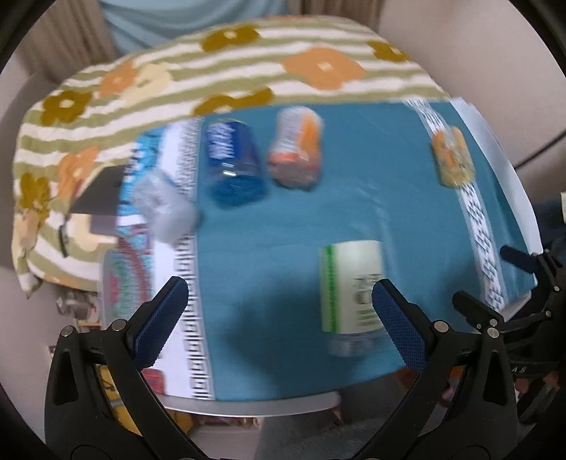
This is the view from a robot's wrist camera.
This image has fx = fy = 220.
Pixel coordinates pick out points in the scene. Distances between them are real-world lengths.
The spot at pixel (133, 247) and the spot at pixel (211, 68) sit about 0.688 m from each other.
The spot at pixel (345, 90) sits 0.578 m from the camera.
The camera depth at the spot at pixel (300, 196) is 0.263 m.
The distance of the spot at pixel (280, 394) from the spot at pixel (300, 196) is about 0.239 m.
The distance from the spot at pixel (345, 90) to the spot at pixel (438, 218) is 0.516 m.
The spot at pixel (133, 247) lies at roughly 0.245 m from the camera.
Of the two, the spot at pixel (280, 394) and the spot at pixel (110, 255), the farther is the spot at pixel (110, 255).
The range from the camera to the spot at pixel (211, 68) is 0.622 m.
